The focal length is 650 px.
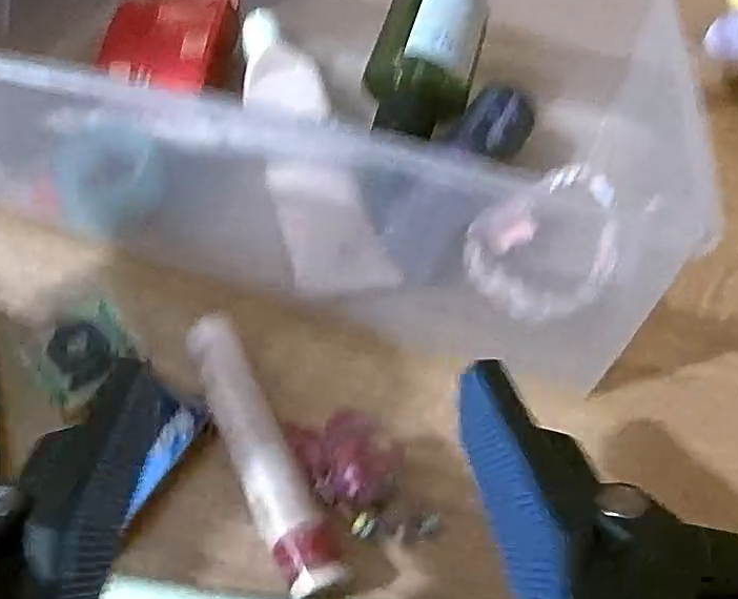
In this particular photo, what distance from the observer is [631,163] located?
0.726 feet

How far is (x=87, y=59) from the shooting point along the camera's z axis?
0.266 m

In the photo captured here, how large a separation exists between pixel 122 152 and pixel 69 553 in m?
0.128

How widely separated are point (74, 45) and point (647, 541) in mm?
287

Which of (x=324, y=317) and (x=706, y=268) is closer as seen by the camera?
(x=324, y=317)

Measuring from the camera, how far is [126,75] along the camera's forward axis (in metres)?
0.248

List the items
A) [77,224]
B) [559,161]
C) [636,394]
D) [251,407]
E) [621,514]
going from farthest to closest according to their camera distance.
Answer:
1. [559,161]
2. [77,224]
3. [636,394]
4. [251,407]
5. [621,514]

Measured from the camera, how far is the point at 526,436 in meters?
0.096

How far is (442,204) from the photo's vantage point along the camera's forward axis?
0.479 ft

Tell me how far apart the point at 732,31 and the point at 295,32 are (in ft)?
0.680

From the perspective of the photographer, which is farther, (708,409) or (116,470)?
(708,409)

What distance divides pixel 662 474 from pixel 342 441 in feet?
0.311

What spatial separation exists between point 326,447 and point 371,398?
0.021 meters

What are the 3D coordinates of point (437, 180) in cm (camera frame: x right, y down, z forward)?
(1.5, -2.6, 14.0)

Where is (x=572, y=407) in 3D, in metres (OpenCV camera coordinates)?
(0.061, 0.033, 0.187)

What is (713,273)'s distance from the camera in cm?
22.3

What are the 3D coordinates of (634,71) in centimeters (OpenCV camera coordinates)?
(11.3, -9.1, 24.3)

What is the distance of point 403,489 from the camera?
6.65 inches

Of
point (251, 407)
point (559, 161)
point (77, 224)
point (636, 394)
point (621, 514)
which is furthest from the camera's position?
point (559, 161)

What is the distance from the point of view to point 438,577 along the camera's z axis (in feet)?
0.506

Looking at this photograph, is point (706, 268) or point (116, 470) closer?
point (116, 470)

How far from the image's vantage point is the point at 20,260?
206 mm
